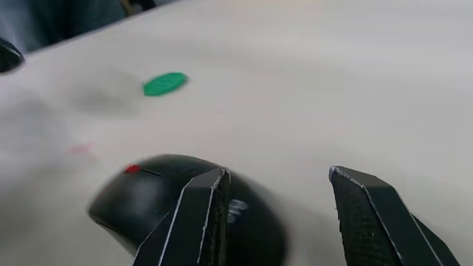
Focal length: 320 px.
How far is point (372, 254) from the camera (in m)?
0.069
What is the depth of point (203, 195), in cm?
7.3
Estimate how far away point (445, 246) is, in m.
0.062
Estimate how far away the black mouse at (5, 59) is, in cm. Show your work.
Physical size ≈ 2.5 cm
Edge pixels: (5, 40), (5, 72)
Size in pixels = 72 - 40 = 32 px
Distance from the camera = focal length × physical size / size in pixels = 320 × 2.5 / 32 = 25.0 cm
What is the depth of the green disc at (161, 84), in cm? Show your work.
Physical size ≈ 5.0 cm
Edge pixels: (144, 91), (186, 76)
Size in pixels = √((186 - 144)² + (91 - 76)²) = 45 px
Distance from the camera = focal length × physical size / size in pixels = 320 × 5.0 / 45 = 35.6 cm
